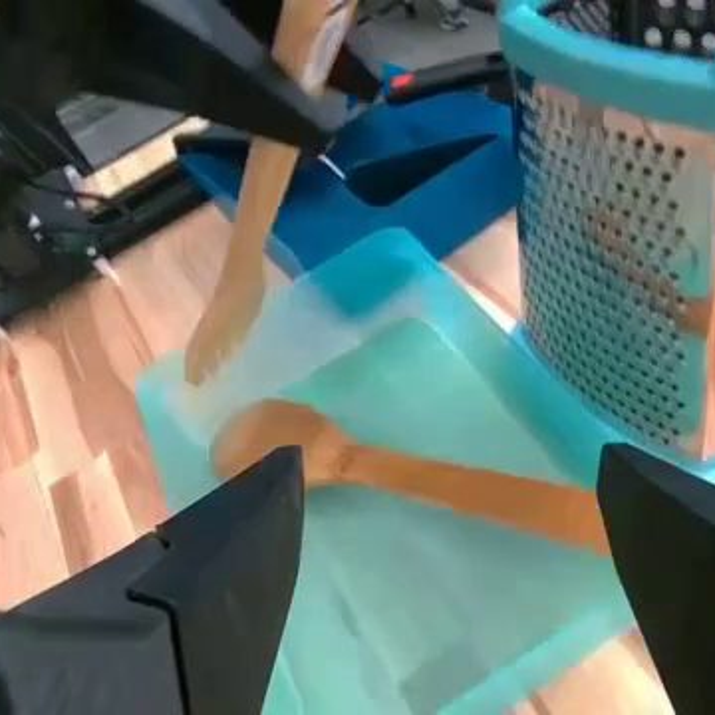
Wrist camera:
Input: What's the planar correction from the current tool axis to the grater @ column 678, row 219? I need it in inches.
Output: Right by 3.2 inches, up by 0.9 inches
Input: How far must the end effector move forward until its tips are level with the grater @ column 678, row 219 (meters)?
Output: Roughly 0.121 meters
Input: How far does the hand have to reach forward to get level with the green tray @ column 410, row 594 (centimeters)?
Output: Roughly 16.0 centimeters
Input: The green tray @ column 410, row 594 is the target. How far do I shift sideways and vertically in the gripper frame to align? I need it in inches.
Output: Left by 0.3 inches, down by 6.5 inches
